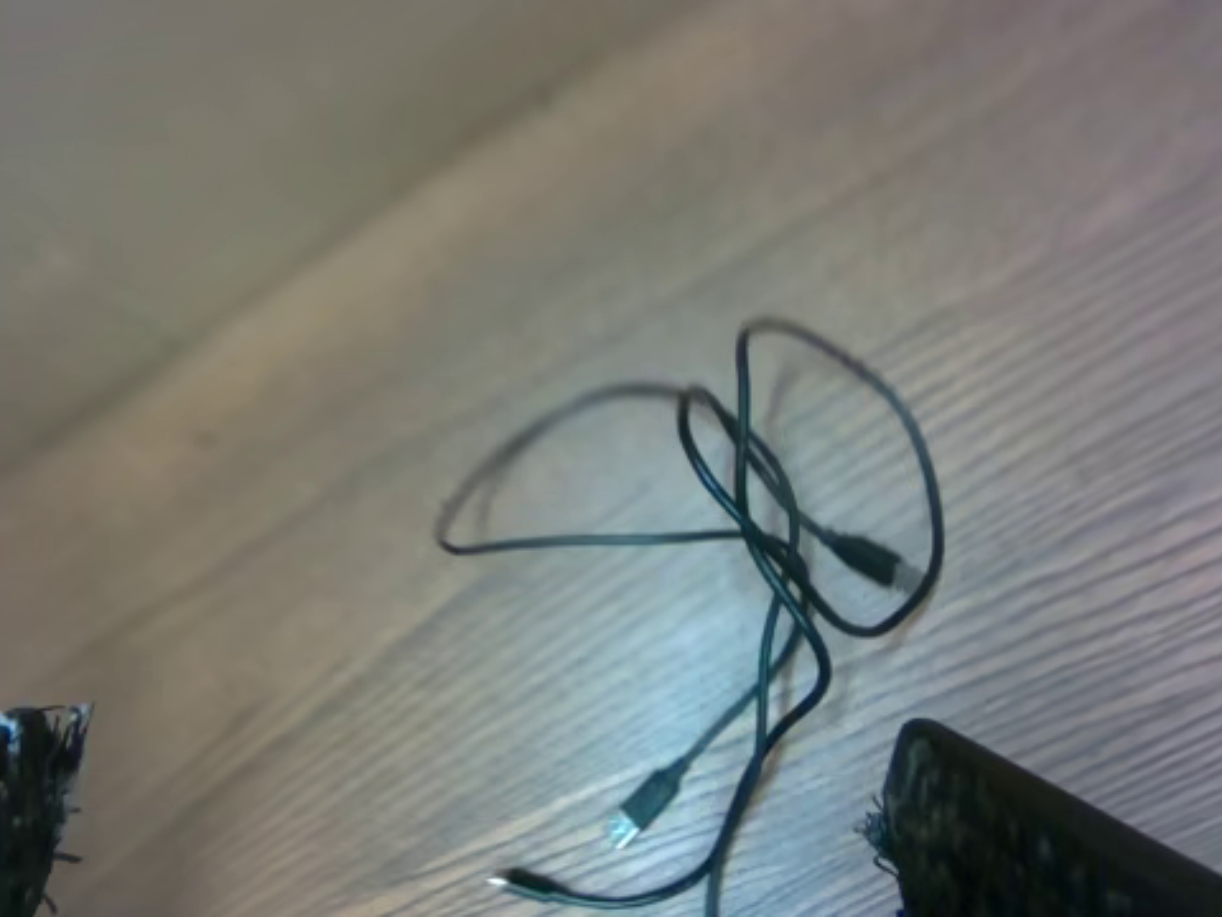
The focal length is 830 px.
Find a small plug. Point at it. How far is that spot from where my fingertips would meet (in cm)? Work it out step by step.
Where the fingertips would meet: pixel (487, 758), depth: about 9.5 cm
Small plug: pixel (653, 798), depth: about 38.9 cm
Forward = object depth - fingertip depth = 38.9 - 9.5 = 29.4 cm
Right of the fingertips: about 7.8 cm
Down from the fingertips: about 12.8 cm
Distance = sqrt(forward^2 + right^2 + down^2) = sqrt(29.4^2 + 7.8^2 + 12.8^2) = 33.0 cm
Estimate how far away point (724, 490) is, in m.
0.419
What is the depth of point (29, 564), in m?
0.577
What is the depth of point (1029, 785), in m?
0.074
